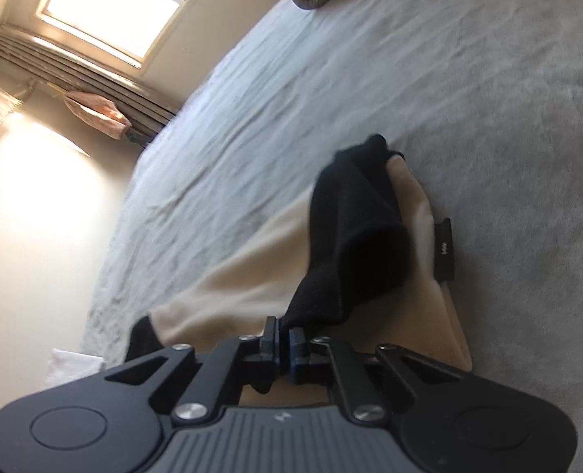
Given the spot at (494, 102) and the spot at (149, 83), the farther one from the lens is the spot at (149, 83).
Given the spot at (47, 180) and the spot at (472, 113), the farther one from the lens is the spot at (47, 180).
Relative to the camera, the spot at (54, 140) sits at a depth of 1.92 m.
